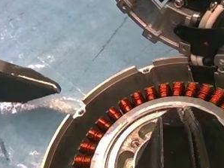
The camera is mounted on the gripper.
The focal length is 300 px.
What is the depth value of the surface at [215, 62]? Around 12.1 centimetres.
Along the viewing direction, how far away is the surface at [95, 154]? Around 12.5 centimetres.
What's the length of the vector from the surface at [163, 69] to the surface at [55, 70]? Around 10.8 centimetres.
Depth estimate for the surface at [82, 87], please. Around 20.2 centimetres.
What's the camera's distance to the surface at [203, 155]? Around 6.8 centimetres.
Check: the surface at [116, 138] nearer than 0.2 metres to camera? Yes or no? Yes.
